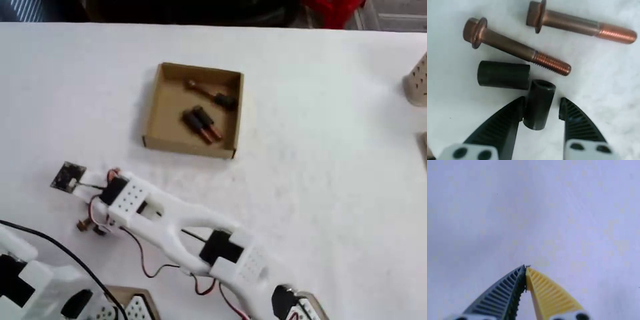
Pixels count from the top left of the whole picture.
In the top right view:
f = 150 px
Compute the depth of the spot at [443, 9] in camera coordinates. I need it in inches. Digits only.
3.9

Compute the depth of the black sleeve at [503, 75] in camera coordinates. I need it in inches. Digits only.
4.0

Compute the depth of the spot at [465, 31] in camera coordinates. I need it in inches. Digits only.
3.6

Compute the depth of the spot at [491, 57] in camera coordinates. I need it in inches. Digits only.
4.4

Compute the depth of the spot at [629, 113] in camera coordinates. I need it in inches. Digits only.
5.0

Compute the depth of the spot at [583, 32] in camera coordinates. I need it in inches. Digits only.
3.9

